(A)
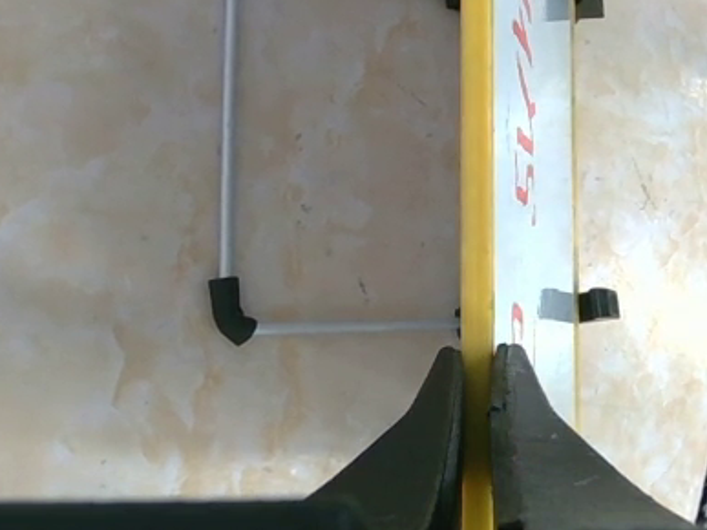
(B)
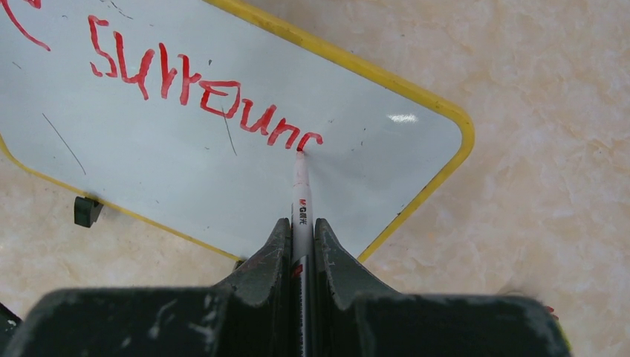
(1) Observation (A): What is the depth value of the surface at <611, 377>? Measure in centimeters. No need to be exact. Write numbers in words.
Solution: Thirty-eight centimetres.
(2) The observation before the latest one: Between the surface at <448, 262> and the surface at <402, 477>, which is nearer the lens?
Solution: The surface at <402, 477>.
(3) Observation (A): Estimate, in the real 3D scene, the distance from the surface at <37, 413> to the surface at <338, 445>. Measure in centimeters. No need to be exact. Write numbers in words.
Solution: Eleven centimetres.
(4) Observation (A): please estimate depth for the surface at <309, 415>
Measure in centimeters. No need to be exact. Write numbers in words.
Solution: Thirty-two centimetres.
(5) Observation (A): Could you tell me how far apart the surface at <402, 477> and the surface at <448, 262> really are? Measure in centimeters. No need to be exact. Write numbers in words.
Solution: Twenty-seven centimetres.
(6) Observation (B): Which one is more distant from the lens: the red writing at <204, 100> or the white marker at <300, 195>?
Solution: The red writing.
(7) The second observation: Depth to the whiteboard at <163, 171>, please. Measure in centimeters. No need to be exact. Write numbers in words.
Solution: Twenty-three centimetres.
